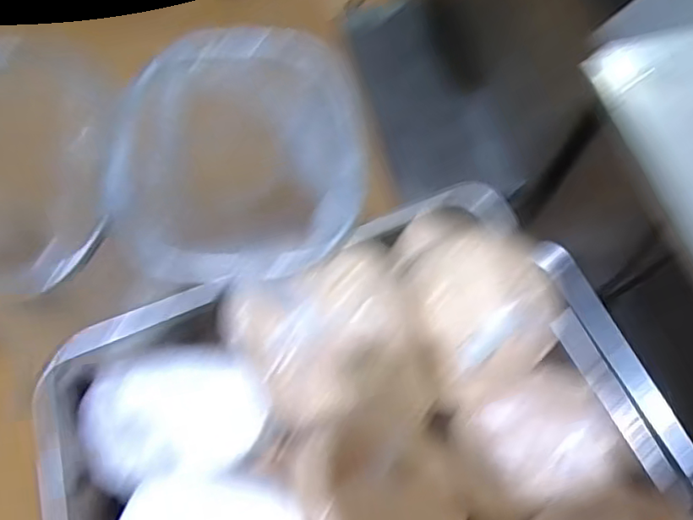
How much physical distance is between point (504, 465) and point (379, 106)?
4.018ft

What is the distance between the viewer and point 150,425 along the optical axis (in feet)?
2.62

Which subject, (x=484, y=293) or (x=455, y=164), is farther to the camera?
(x=455, y=164)

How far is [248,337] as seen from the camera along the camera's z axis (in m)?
0.70

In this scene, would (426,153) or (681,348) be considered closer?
(681,348)

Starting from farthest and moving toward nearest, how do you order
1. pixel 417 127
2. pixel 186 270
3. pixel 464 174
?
pixel 417 127 > pixel 464 174 > pixel 186 270

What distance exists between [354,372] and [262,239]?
0.24 m

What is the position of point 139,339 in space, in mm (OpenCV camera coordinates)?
(-315, 121, 874)

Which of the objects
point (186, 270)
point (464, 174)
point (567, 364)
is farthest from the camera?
point (464, 174)

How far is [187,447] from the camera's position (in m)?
0.81

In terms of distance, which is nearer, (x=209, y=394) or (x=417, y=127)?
(x=209, y=394)

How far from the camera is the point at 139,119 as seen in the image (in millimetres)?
727

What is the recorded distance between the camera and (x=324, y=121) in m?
0.79

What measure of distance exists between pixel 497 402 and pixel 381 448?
0.17 metres

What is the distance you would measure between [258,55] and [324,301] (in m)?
0.36

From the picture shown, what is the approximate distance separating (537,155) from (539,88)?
17.9cm

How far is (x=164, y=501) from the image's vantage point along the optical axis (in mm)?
782

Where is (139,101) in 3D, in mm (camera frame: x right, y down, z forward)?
(-263, -201, 730)

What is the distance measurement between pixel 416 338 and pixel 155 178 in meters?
0.39

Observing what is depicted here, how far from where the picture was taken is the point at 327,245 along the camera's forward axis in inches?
28.26

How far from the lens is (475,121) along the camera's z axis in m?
1.54

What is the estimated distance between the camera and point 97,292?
97.8 cm

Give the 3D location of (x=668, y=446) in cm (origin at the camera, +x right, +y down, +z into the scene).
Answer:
(44.7, 25.8, 79.7)
